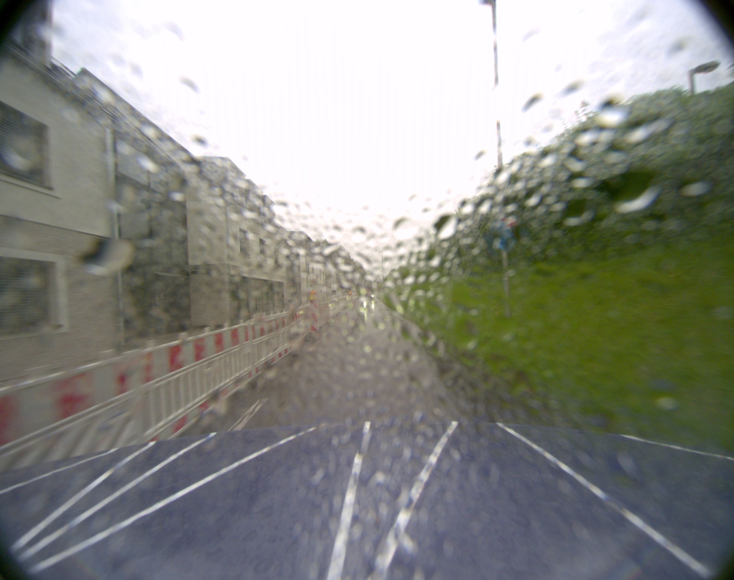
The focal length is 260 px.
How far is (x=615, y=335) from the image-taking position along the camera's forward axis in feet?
13.4

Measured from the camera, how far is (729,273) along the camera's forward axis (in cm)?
364

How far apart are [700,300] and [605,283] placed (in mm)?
1797

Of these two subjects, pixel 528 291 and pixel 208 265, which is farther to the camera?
pixel 208 265

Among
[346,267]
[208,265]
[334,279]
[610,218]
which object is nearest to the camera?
[610,218]

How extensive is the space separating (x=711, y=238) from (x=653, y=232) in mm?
901

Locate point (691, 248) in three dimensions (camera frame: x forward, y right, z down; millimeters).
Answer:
(4885, 6117, -848)

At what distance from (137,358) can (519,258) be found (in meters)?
13.3

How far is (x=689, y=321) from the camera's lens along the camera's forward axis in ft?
11.4

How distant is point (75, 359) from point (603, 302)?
36.1 ft

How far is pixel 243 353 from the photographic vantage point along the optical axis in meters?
4.11

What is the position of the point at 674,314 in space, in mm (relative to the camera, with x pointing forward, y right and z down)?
(3715, 4409, 309)

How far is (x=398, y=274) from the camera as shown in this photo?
49797mm

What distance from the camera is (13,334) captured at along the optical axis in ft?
15.9

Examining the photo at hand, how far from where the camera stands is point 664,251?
5.36 meters

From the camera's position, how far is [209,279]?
39.2 ft

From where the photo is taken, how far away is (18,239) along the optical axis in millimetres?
4841

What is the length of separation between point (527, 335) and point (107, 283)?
1000 cm

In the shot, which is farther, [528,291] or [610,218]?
[528,291]

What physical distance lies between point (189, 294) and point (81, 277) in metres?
6.27

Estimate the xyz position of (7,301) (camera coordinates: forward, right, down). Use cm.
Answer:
(478, -670, 16)

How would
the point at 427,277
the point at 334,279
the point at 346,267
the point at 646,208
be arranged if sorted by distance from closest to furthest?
1. the point at 646,208
2. the point at 427,277
3. the point at 334,279
4. the point at 346,267

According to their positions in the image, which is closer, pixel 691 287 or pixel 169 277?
pixel 691 287
